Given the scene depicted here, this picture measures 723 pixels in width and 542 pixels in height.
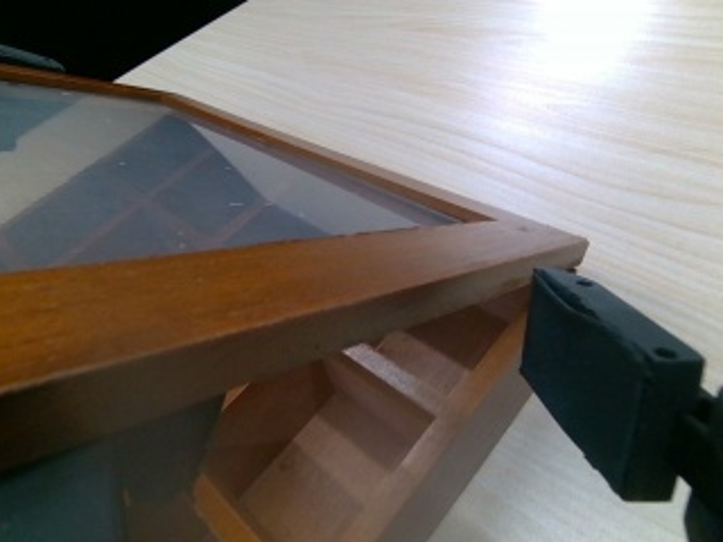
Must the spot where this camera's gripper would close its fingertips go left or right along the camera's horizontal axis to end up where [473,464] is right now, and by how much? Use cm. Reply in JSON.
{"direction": "right", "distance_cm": 3.4}

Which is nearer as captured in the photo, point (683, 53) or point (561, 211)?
point (561, 211)

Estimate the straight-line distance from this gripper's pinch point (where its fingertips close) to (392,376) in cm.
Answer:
5.0

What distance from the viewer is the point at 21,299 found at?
0.058 meters

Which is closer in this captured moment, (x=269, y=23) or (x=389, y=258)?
(x=389, y=258)

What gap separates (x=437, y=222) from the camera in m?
0.203

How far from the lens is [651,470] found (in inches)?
2.96

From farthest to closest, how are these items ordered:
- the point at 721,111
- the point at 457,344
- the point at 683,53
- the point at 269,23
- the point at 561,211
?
the point at 269,23 → the point at 683,53 → the point at 721,111 → the point at 561,211 → the point at 457,344

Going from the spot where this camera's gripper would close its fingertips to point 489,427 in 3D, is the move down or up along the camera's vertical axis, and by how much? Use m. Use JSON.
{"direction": "down", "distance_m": 0.046}

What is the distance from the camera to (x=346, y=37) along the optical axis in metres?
0.449

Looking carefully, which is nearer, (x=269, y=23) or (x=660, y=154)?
(x=660, y=154)

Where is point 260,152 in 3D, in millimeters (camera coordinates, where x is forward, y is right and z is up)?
(256, -53, 62)

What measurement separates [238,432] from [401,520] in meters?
0.070

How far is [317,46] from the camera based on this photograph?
0.449 m

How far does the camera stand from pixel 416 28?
1.414 ft

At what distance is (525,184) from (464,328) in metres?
0.103

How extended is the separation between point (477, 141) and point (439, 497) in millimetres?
221

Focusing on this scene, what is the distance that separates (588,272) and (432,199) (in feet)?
0.265

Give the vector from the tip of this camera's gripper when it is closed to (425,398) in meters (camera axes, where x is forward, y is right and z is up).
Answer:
(0.034, 0.016, -0.031)

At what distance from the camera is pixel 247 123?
11.39 inches

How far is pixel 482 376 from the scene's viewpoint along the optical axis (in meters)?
0.149

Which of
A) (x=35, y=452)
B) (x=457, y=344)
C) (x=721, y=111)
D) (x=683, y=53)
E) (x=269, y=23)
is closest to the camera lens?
(x=35, y=452)

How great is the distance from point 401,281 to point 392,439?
0.387 feet

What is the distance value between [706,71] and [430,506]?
313 mm

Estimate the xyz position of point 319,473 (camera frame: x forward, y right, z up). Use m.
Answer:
(0.186, -0.016, -0.077)

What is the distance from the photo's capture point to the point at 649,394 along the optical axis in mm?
71

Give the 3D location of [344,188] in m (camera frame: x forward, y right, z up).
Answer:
(0.222, -0.008, 0.037)
